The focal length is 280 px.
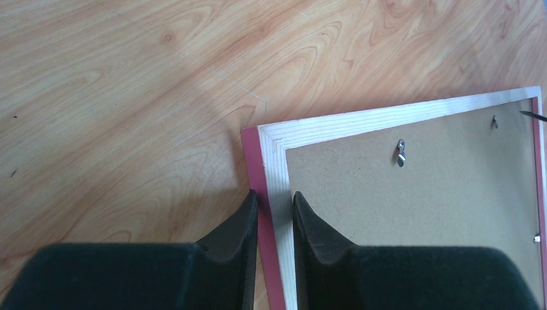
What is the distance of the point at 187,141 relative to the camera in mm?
136

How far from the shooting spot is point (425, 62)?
0.251m

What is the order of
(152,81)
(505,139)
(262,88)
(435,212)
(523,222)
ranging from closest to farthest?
1. (152,81)
2. (262,88)
3. (435,212)
4. (505,139)
5. (523,222)

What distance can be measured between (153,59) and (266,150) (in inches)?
2.67

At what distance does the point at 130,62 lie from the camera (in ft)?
0.400

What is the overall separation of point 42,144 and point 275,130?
98mm

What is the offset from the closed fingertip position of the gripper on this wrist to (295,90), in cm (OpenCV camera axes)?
(1.1, -6.0, 2.3)

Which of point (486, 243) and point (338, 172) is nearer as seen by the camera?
point (338, 172)

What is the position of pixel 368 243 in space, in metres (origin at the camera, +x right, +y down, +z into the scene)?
(0.063, 0.059, 0.194)

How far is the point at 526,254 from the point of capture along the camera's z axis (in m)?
0.356

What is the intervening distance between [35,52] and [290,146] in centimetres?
11.4

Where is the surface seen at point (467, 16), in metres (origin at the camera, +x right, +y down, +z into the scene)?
(0.204, -0.152, 0.297)

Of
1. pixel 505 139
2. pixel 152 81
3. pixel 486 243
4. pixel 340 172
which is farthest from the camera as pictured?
pixel 505 139

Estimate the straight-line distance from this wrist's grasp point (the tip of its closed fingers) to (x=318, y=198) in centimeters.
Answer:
3.2

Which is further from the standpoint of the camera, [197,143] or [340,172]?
[340,172]

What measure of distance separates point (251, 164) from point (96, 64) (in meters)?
0.082

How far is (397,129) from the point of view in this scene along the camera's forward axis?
213 mm

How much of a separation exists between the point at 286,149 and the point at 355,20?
11.7 centimetres

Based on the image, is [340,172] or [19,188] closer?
[19,188]

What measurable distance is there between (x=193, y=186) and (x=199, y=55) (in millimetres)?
66

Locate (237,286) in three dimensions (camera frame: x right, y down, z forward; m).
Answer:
(-0.008, 0.025, 0.054)

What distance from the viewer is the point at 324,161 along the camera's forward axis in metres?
0.172

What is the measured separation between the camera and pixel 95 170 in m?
0.115

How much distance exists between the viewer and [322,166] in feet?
0.560

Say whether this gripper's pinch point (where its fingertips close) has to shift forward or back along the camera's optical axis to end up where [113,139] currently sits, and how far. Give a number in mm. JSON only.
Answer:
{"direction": "back", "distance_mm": 30}

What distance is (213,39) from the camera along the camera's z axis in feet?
0.468

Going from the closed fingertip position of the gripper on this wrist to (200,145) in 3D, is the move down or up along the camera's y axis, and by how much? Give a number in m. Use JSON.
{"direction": "up", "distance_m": 0.025}
